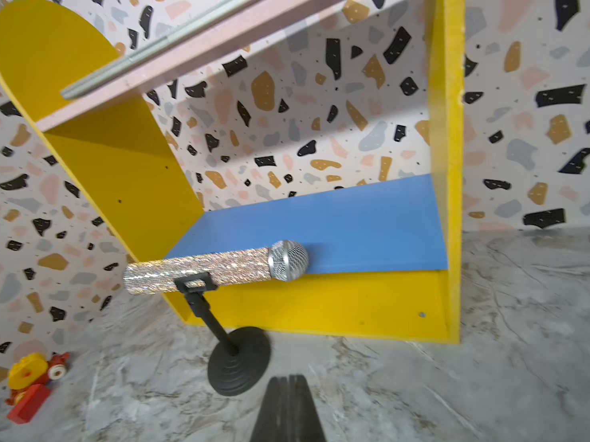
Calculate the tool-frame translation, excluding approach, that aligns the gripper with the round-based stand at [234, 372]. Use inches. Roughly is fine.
It's 3 inches left and 11 inches down.
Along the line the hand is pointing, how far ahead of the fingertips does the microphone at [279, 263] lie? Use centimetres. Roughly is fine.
About 22 centimetres along the axis.
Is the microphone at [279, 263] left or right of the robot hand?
For the microphone at [279, 263], it's left.
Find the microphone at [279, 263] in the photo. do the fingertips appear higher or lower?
The fingertips are lower in the photo.
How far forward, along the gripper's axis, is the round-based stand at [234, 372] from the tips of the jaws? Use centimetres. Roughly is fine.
23 centimetres in the pointing direction.
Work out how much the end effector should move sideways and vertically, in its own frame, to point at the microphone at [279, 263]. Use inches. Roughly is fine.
Move the gripper 1 inch left and 3 inches down.
